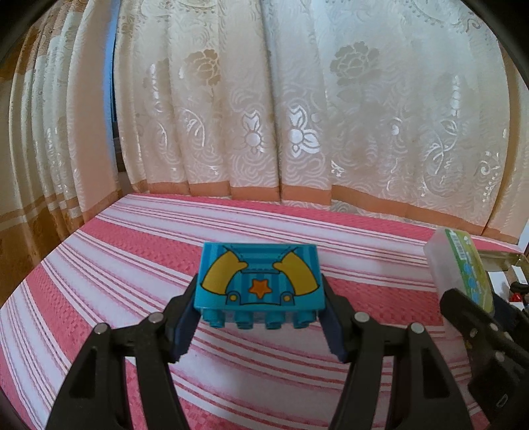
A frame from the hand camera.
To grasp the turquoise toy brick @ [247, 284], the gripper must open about 4.2 centimeters.
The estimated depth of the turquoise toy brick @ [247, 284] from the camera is 9.5 centimeters.
